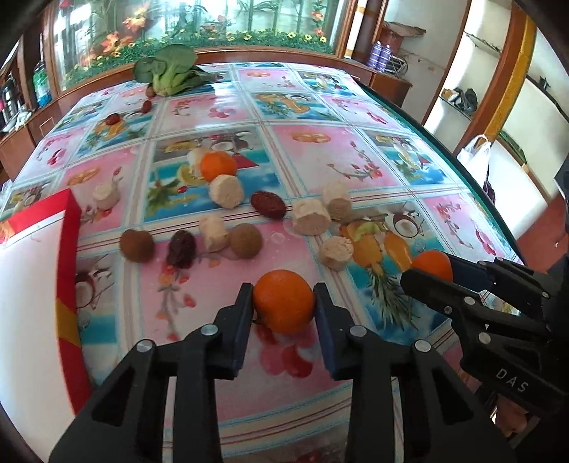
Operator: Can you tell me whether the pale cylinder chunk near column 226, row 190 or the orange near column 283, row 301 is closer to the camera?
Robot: That would be the orange.
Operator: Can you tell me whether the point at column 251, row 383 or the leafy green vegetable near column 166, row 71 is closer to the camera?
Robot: That would be the point at column 251, row 383.
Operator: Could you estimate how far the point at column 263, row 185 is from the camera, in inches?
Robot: 7.5 inches.
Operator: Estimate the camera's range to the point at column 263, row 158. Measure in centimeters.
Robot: That's 21.4 centimeters.
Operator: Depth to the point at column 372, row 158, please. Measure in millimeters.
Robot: Looks like 251 millimeters.
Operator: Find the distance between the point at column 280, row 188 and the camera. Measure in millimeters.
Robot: 191 millimeters.
